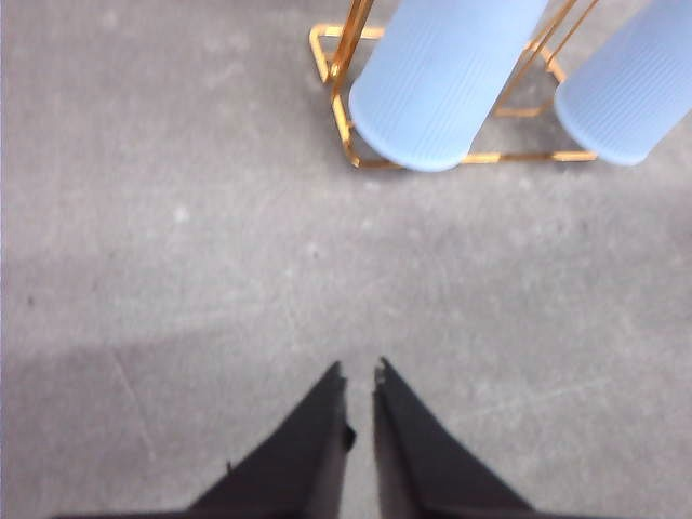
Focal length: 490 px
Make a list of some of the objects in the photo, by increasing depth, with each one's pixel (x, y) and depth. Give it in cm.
- light blue ribbed cup: [438, 68], 25.0 cm
- light blue ribbed cup: [623, 101], 32.9 cm
- gold wire rack: [332, 68], 35.0 cm

